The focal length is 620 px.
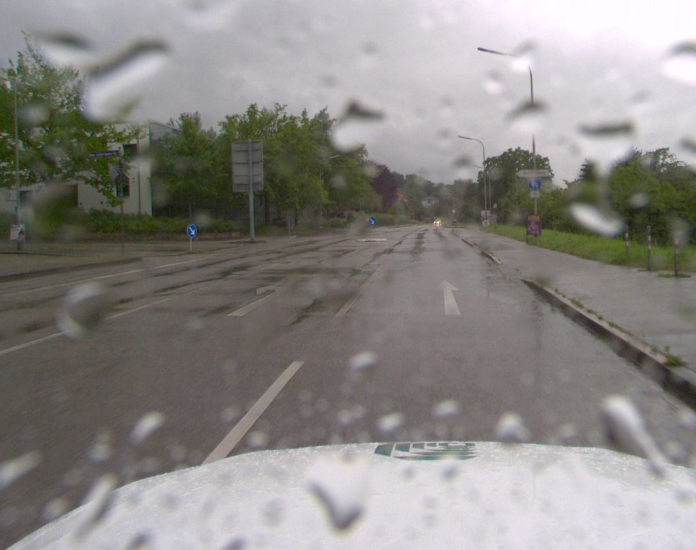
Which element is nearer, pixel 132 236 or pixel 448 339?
pixel 448 339

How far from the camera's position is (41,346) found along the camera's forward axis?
7.93 meters

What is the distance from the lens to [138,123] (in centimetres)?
5288

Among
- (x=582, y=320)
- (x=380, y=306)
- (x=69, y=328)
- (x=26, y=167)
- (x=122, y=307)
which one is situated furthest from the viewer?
(x=26, y=167)

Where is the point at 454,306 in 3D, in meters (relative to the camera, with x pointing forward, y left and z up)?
(10.06, -1.80, -0.48)

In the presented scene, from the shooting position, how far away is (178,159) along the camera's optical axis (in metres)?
50.0

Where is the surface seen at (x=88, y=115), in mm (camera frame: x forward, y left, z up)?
(43991, 17677, 11042)

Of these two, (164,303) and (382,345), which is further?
(164,303)

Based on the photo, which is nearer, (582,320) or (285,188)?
(582,320)

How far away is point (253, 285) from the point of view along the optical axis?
14.1m

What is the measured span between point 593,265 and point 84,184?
4115 centimetres

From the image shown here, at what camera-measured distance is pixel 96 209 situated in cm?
5426

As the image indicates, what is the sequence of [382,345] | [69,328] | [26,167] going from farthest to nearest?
[26,167] > [69,328] > [382,345]

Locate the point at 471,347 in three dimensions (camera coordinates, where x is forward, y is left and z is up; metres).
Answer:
(7.05, -1.45, -0.80)

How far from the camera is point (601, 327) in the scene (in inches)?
295

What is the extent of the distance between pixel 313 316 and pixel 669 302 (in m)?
5.22

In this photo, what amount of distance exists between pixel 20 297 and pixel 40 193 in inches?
1834

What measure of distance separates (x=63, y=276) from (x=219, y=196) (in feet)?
124

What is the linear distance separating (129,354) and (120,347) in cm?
59

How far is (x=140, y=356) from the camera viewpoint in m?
7.07

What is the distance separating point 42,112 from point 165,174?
34.4 feet

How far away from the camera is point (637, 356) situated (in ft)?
20.7

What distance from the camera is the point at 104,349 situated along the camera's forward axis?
7.62 m
